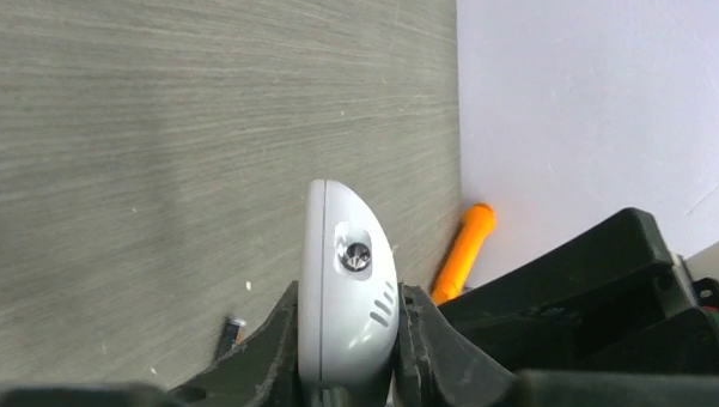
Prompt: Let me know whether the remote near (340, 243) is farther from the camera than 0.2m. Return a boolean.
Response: false

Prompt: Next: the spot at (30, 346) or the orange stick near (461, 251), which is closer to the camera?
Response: That's the spot at (30, 346).

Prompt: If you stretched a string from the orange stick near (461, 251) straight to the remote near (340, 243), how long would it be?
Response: About 0.616m.

